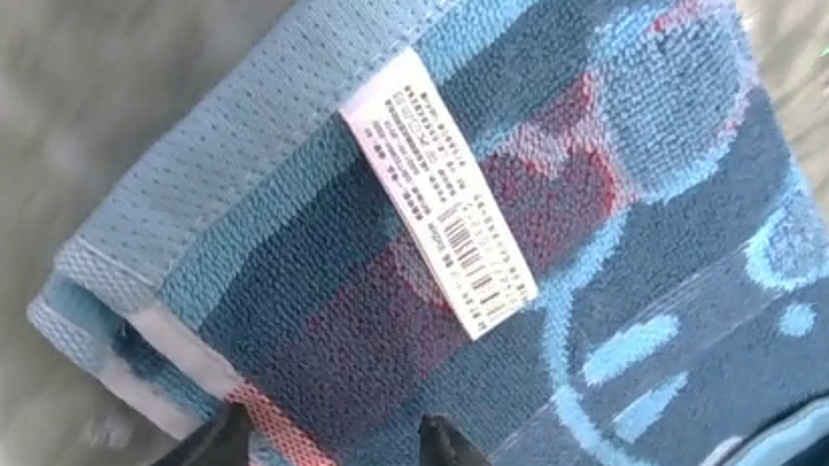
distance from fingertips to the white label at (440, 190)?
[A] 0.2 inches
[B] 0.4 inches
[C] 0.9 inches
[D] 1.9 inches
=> [D] 1.9 inches
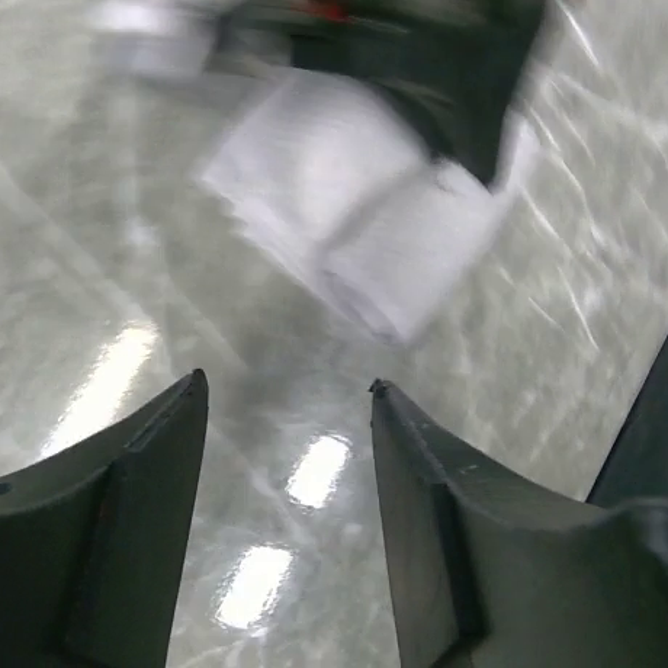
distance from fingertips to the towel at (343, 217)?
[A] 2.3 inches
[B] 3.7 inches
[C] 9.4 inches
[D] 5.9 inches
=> [D] 5.9 inches
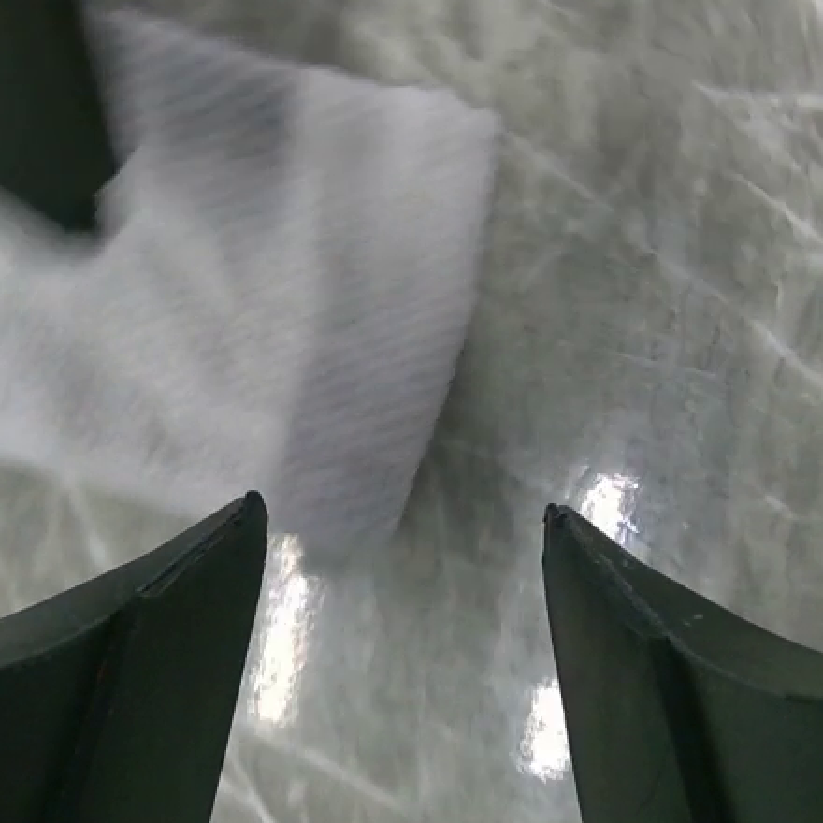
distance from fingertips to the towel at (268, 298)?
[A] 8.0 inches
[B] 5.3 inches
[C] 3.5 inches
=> [C] 3.5 inches
